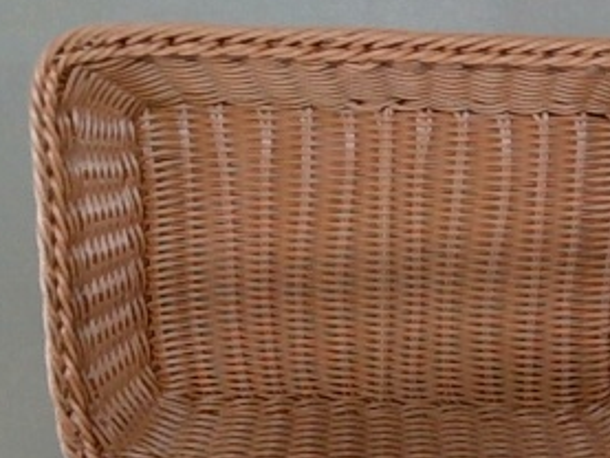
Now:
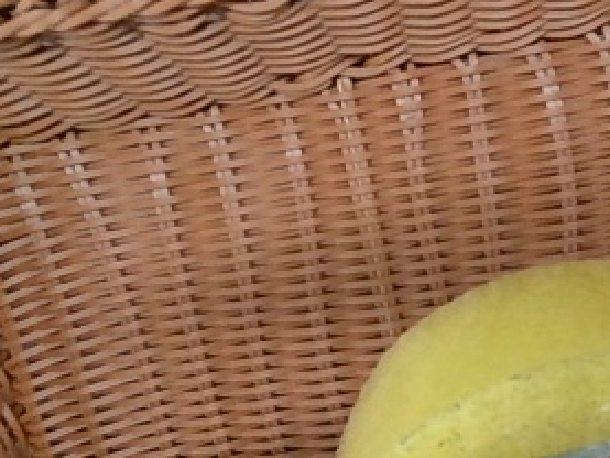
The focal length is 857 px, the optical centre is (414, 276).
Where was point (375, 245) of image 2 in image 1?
[385, 208]
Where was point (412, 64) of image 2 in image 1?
[430, 110]
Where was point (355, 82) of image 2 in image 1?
[395, 112]
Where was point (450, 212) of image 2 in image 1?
[433, 199]
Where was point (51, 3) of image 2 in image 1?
[249, 42]
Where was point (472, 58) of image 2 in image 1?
[465, 113]
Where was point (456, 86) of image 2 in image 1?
[453, 127]
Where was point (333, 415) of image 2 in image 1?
[337, 304]
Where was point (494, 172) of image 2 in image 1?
[464, 181]
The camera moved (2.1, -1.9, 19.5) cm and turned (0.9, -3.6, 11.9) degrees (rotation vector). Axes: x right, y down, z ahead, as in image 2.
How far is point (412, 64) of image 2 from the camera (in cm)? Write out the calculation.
In image 1: (430, 110)
Lens distortion: small
Without the rotation = (430, 110) rotated by (-0.9, 3.6, -11.9) degrees = (450, 118)
Disparity in y = 118 - 64 = 54 px
Pixels from centre = 118 - 276 = -158 px
Depth = (focal length * move down - pixels from centre * move ahead) / disparity = (857 * (-1.9) - (-158) * 19.5) / 54 = (-1628.3 - (-3081)) / 54 = 1452.7 / 54 = 26.9 cm
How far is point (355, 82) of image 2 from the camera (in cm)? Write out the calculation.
In image 1: (395, 112)
Lens distortion: small
Without the rotation = (395, 112) rotated by (-0.9, 3.6, -11.9) degrees = (417, 128)
Disparity in x = 417 - 355 = 62 px
Pixels from centre = 417 - 414 = 3 px
Depth = (focal length * move right - pixels from centre * move ahead) / disparity = (857 * 2.1 - 3 * 19.5) / 62 = (1799.7 - 58.5) / 62 = 1741.2 / 62 = 28.1 cm
